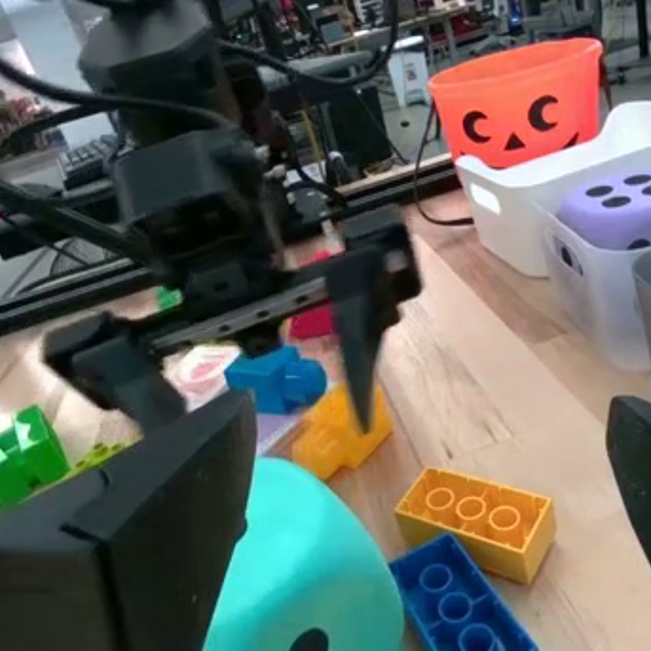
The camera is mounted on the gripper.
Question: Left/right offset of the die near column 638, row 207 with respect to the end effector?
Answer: Right 14.3 cm.

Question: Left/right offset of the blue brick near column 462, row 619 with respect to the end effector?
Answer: Right 2.0 cm.

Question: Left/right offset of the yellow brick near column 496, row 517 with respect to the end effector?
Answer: Right 4.0 cm.

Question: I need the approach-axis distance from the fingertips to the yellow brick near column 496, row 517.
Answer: 12.4 cm.

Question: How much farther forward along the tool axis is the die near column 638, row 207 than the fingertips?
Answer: 26.8 cm.

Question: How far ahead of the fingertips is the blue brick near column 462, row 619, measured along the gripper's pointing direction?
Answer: 7.6 cm.

